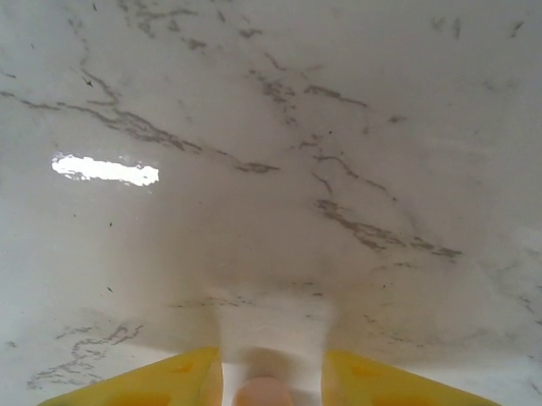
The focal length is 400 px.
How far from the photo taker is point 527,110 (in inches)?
2.45

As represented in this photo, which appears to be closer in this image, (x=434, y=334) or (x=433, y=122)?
(x=433, y=122)

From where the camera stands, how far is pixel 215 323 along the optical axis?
90mm

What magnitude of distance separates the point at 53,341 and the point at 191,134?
0.07 metres

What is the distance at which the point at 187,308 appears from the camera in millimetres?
88

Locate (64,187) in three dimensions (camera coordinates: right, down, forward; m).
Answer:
(-0.038, -0.003, 0.074)

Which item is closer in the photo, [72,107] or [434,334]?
[72,107]

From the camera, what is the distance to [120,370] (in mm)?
101

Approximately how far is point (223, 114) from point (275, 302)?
42mm

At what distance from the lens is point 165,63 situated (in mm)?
62

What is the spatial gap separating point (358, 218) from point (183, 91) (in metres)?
0.04

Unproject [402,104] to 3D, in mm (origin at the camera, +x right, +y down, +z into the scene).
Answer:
(21, -15, 63)

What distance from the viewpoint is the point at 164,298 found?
87 mm

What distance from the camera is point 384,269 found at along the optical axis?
0.261 ft

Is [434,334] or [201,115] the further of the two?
[434,334]

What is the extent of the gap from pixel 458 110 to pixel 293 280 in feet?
0.14

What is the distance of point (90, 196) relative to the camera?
2.95 inches

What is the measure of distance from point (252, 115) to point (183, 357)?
0.169 feet

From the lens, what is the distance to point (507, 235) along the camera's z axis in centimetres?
7.4

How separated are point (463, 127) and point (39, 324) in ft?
0.33

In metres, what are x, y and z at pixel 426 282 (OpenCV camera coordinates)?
(0.031, 0.016, 0.080)
